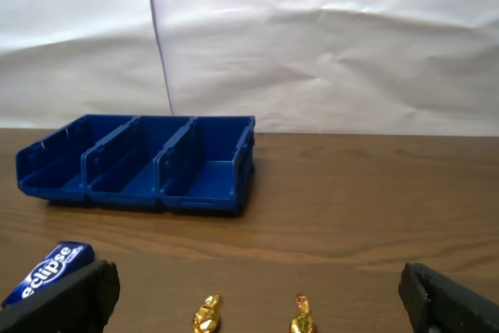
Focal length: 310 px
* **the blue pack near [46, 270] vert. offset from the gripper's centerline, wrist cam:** down: 15 cm
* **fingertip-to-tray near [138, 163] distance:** 44 cm
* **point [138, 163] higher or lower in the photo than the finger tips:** higher
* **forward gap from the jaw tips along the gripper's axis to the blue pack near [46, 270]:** 13 cm
